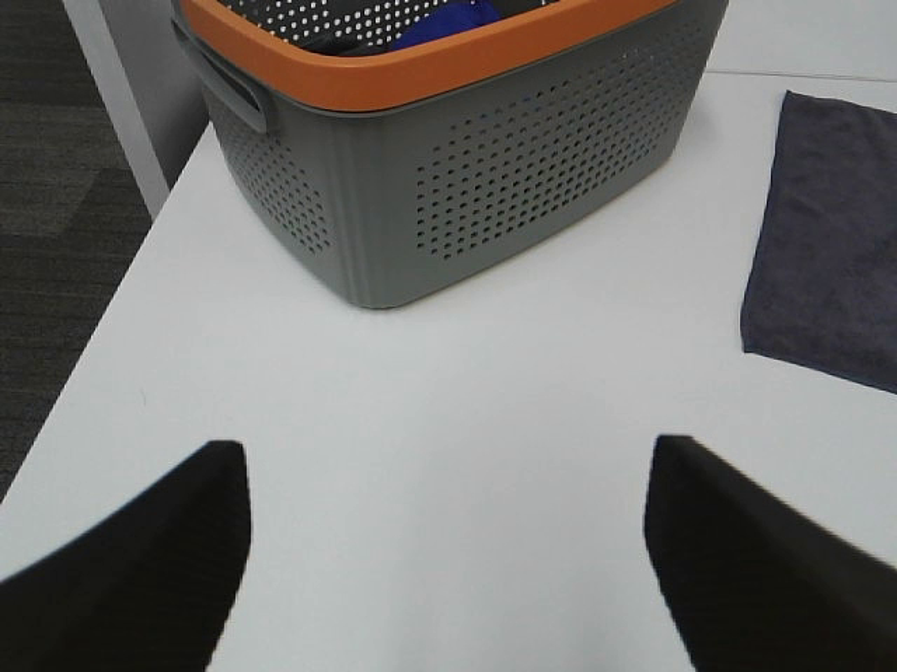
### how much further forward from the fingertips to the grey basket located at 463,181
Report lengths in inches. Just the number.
12.5

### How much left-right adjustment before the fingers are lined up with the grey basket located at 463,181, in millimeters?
right 15

